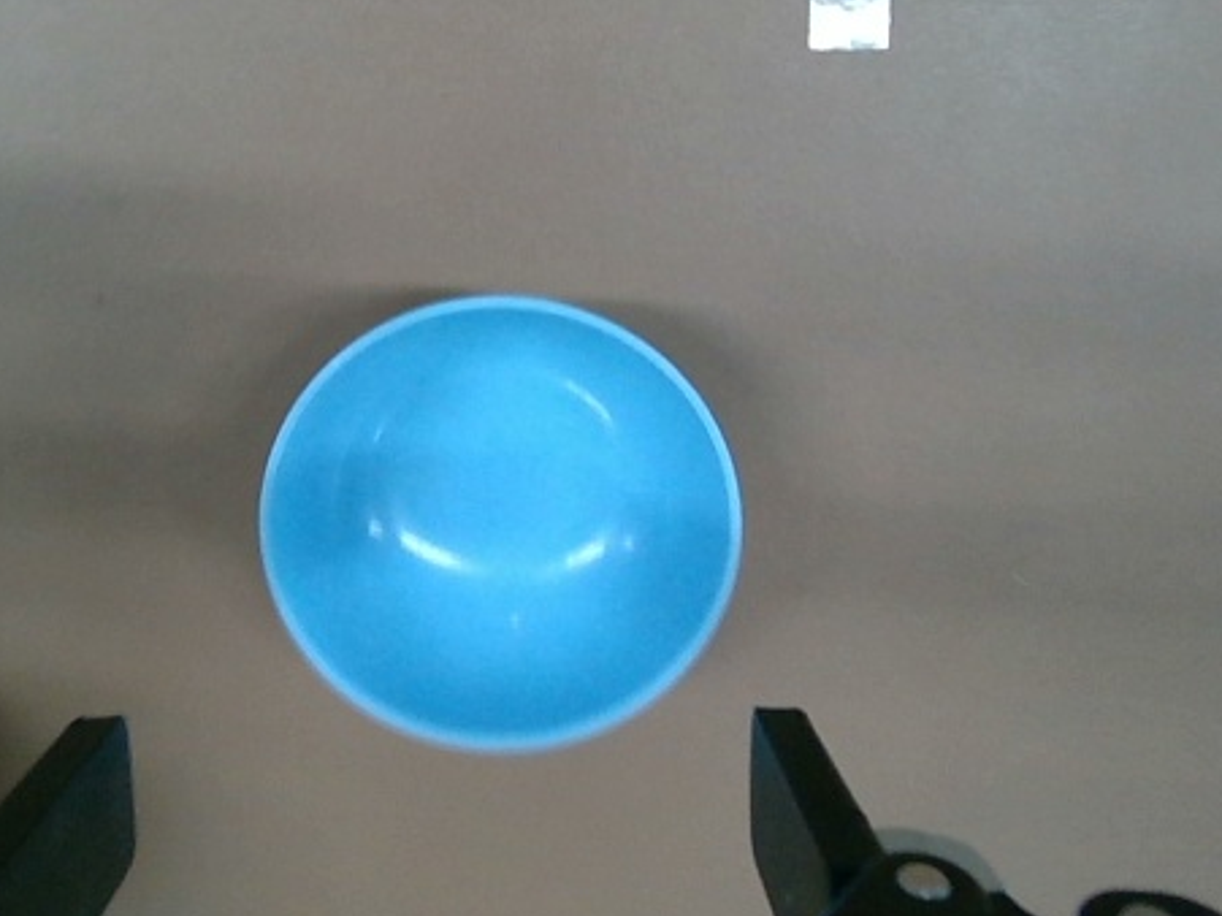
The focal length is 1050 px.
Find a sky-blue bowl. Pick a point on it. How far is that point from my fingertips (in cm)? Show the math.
Where the fingertips would meet: at (446, 734), depth ≈ 16.4 cm
Sky-blue bowl: at (508, 516), depth ≈ 33.8 cm
Ahead = object depth − fingertip depth = 33.8 − 16.4 = 17.4 cm
Right of the fingertips ≈ 0.9 cm
Down from the fingertips ≈ -0.5 cm
Straight-line distance = √(ahead² + right² + down²) = √(17.4² + 0.9² + (-0.5)²) = 17.4 cm
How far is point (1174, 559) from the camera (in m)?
0.352
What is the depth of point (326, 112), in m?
0.323
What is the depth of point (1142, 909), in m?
0.097
